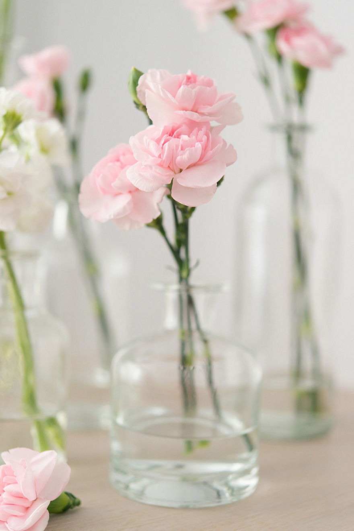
Prompt: Is distance camera to the clear glass vase at <289, 288> smaller than 300 mm?
Response: no

Prompt: Is distance camera to the pink carnation at <181, 161> smaller than 1000 mm?
Response: yes

Prompt: Is distance camera to point <193, 316> smaller than 900 mm?
Response: yes

Prompt: Is distance camera to point <348, 143> smaller than 2000 mm?
Response: yes

Prompt: Is distance camera to point <19, 366> smaller than 780 mm?
Response: yes

Prompt: Is distance camera to point <339, 436> smaller than 480 mm?
Response: no

